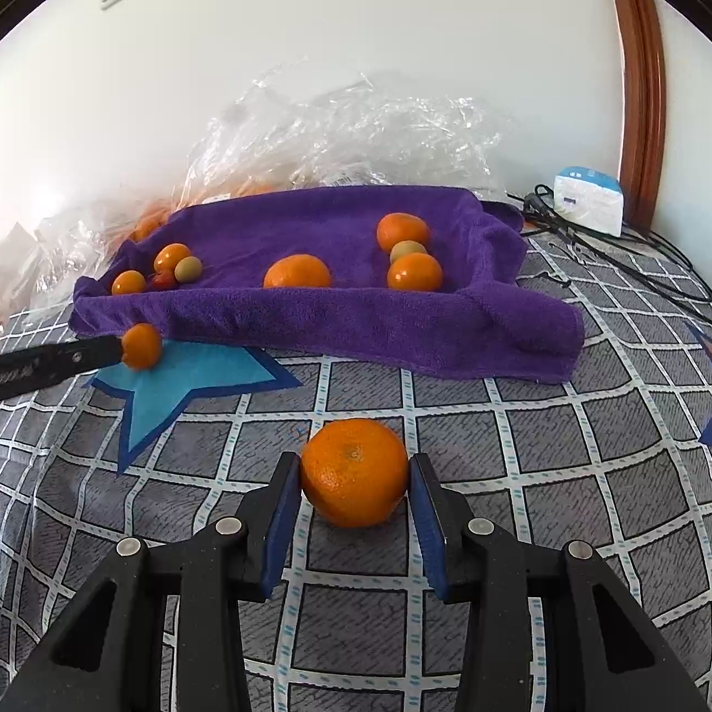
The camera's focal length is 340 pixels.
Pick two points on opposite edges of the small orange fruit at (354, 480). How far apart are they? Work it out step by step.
Real size ≈ 3.7 cm
Opposite edges: (354, 418), (354, 526)
Size in the image = 526 - 418 = 108 px
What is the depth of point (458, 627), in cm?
8.7
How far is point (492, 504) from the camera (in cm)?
11.9
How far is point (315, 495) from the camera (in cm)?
10.6
